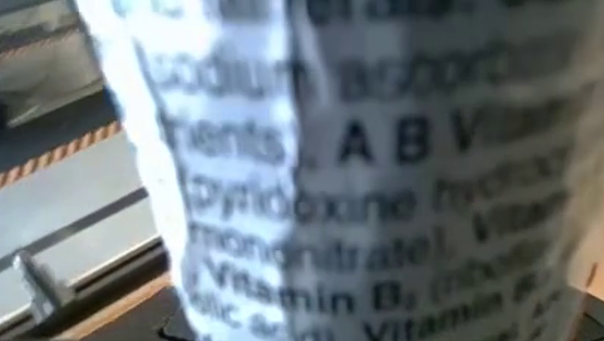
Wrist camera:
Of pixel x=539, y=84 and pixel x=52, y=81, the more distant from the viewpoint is pixel x=52, y=81.
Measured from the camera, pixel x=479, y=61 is 3.9 centimeters away.
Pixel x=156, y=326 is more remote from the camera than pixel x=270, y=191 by 2.0 centimeters.
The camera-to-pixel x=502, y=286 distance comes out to 4.9 centimeters.
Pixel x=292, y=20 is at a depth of 3.7 centimeters.
